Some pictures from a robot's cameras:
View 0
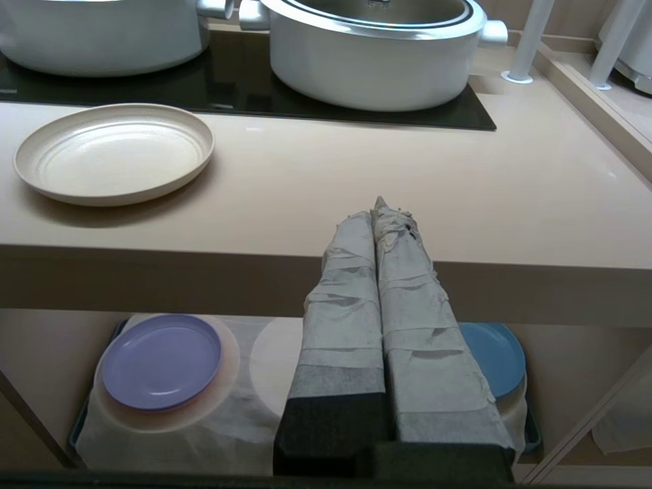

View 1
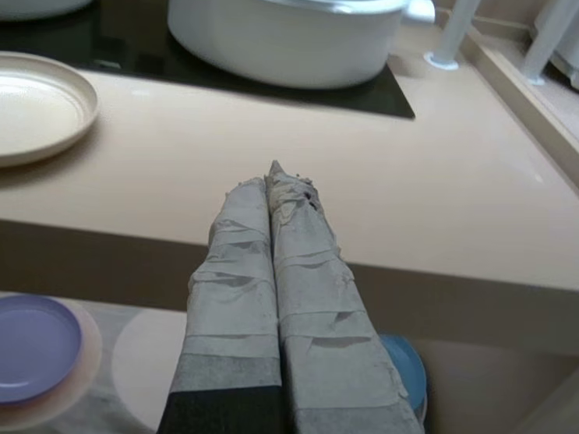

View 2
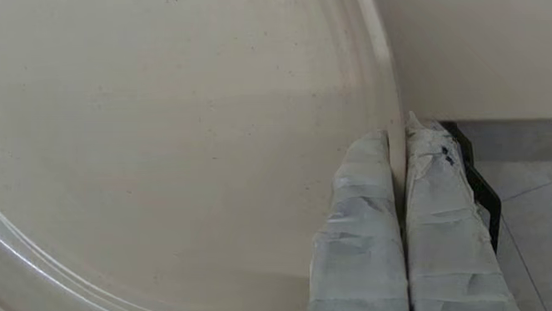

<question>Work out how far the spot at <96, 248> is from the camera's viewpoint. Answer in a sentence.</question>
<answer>The image puts the spot at <96, 248> at a depth of 20.7 cm.</answer>
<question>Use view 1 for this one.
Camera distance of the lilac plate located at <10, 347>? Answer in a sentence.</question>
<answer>The lilac plate located at <10, 347> is at a depth of 70.3 cm.</answer>
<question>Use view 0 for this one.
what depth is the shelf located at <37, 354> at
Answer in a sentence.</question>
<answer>The range from the camera to the shelf located at <37, 354> is 60.9 cm.</answer>
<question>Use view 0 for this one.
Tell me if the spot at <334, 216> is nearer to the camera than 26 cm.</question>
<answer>No</answer>
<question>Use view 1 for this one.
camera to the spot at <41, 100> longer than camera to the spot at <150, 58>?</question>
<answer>No</answer>
